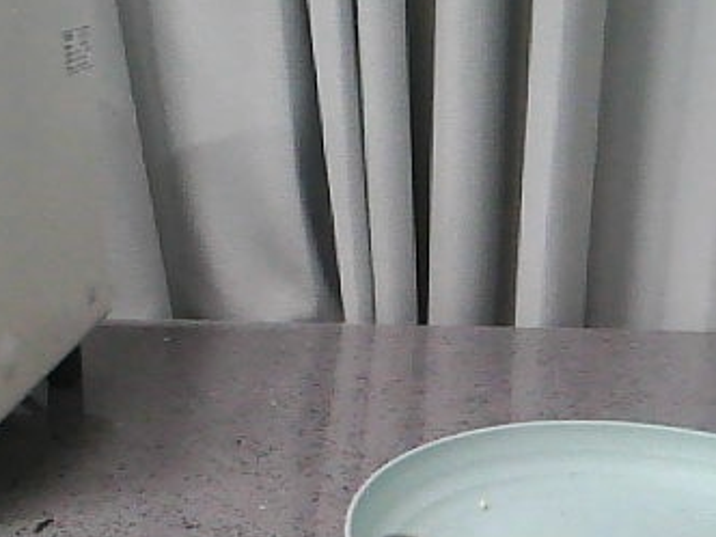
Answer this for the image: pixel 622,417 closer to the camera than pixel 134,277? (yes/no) Yes
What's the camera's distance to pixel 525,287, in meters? 0.685
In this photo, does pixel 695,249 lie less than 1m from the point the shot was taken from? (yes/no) Yes
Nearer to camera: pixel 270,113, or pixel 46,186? pixel 46,186
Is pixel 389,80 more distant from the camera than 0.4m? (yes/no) Yes
